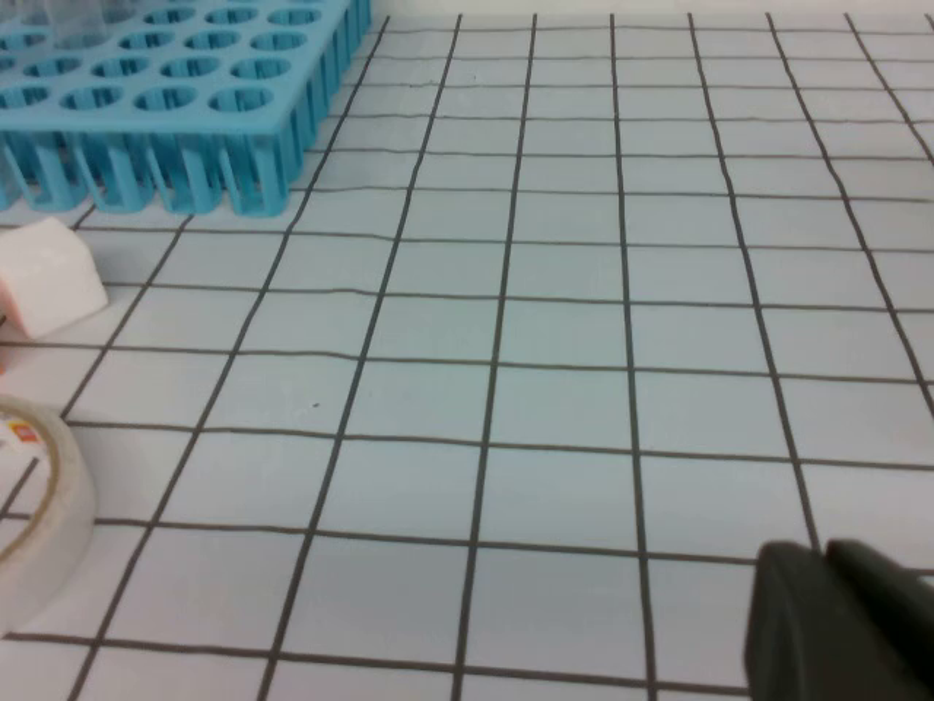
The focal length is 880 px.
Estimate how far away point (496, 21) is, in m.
0.579
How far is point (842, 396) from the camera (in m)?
0.312
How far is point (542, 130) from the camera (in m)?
0.467
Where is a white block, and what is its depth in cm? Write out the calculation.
Pixel: (44, 269)
Opposite edges: (26, 226), (64, 326)
Size in pixels = sqrt((64 - 26)^2 + (326 - 226)^2) = 107 px
Actual size: about 4.2 cm
Distance from the camera = focal length * actual size / size in pixels = 880 * 4.2 / 107 = 34.5 cm
